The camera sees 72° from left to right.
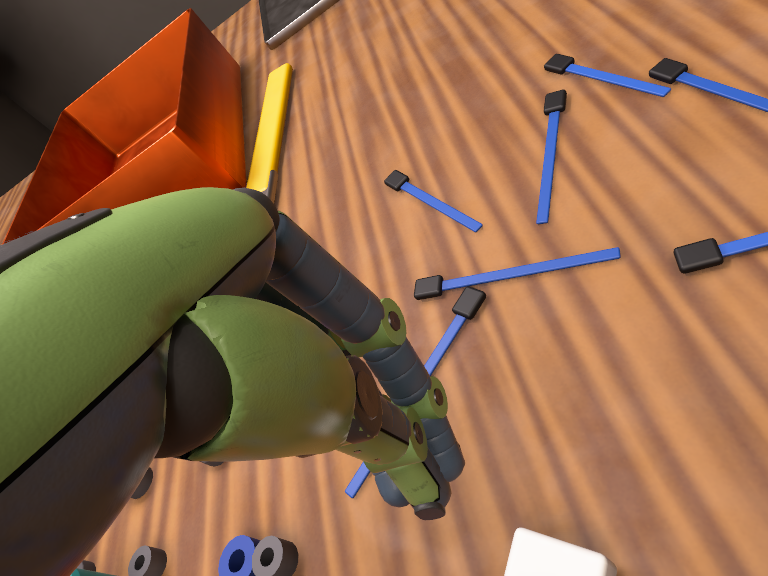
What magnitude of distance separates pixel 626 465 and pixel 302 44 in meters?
0.860

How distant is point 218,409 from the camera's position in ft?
0.261

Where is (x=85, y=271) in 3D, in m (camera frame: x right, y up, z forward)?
(-0.040, 0.002, 0.071)

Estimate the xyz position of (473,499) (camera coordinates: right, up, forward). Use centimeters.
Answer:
(5.9, -13.8, 34.7)

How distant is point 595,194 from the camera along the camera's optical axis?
0.429 metres

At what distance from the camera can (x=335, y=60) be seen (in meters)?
0.821

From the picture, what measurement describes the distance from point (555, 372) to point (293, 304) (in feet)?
0.835

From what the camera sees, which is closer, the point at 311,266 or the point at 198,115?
the point at 311,266

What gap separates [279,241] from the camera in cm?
13.1

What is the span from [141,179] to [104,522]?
2.265ft

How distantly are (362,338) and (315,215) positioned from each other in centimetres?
47.5

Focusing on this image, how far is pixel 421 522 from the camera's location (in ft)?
1.168

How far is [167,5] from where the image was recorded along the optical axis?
2137mm

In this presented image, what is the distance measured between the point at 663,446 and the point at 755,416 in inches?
1.97

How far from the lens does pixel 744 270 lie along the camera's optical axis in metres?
0.337

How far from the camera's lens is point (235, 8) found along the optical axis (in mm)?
2196

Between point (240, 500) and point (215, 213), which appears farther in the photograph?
point (240, 500)

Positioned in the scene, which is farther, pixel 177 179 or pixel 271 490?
pixel 177 179

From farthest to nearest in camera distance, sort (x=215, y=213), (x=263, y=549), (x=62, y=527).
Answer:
(x=263, y=549)
(x=215, y=213)
(x=62, y=527)

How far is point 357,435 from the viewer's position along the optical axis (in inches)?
4.87

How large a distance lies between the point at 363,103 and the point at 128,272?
2.211ft

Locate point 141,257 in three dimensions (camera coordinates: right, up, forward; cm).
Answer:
(-3.6, 0.5, 7.9)

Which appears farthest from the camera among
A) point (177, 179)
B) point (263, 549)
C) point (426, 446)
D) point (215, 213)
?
point (177, 179)
